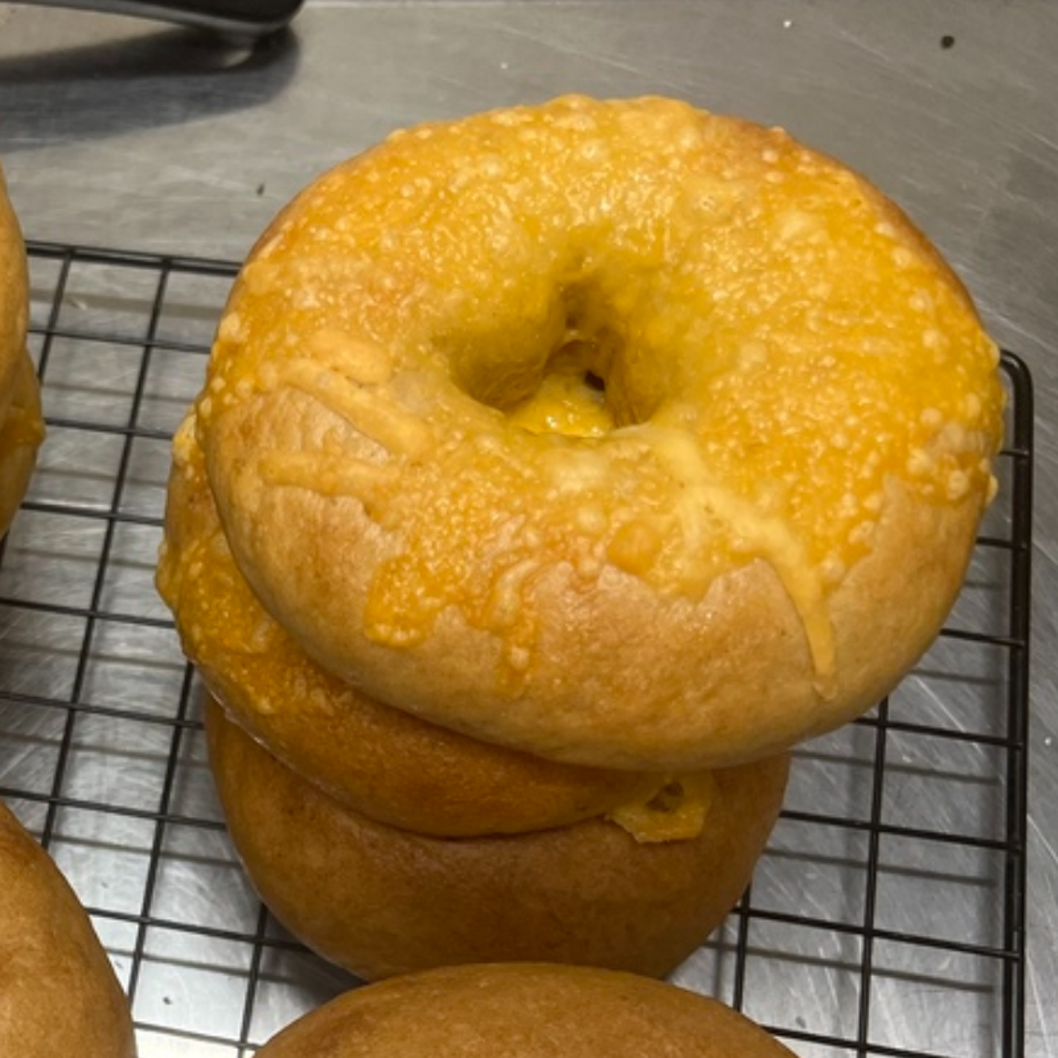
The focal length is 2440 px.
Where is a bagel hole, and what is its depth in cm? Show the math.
Position in the image: (552, 366)
Endpoints: (452, 365), (624, 372)
Size in pixels = √((624 − 452)² + (372 − 365)²) = 172 px
True size ≈ 2.7 cm
Depth = focal length × true size ÷ size in pixels = 2440 × 2.7 ÷ 172 = 38.3 cm
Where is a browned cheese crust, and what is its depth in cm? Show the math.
Position in the image: (622, 495)
Endpoints: (212, 382), (992, 482)
Size in pixels = √((992 − 212)² + (482 − 382)²) = 786 px
True size ≈ 11.4 cm
Depth = focal length × true size ÷ size in pixels = 2440 × 11.4 ÷ 786 = 35.4 cm
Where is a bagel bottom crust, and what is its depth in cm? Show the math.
Position in the image: (484, 876)
Endpoints: (242, 860), (738, 892)
Size in pixels = √((738 − 242)² + (892 − 860)²) = 497 px
True size ≈ 8.5 cm
Depth = focal length × true size ÷ size in pixels = 2440 × 8.5 ÷ 497 = 41.7 cm
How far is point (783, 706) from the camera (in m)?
0.35
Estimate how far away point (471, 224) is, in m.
0.37
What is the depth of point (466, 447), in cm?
35.0
